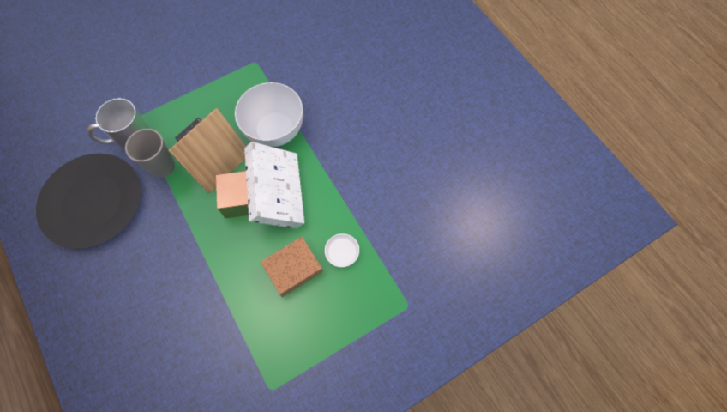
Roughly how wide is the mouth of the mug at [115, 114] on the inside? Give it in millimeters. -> 73
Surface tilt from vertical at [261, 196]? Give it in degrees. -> 48
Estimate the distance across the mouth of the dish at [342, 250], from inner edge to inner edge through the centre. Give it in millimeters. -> 63
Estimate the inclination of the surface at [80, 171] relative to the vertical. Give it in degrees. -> 73
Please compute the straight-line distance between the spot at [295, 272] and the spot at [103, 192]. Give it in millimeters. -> 439
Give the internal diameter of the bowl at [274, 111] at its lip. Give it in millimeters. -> 133
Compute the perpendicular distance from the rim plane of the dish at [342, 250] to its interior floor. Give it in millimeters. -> 9
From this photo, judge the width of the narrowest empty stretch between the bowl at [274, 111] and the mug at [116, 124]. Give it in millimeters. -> 186
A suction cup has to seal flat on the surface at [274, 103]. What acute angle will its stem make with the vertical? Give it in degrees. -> 55
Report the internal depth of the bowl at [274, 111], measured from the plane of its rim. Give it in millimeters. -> 68
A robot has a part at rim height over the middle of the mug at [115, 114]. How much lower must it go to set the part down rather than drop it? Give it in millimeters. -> 99
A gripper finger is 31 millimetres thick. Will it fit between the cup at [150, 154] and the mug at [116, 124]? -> nope
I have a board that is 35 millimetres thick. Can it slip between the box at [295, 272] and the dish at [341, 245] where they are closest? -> nope
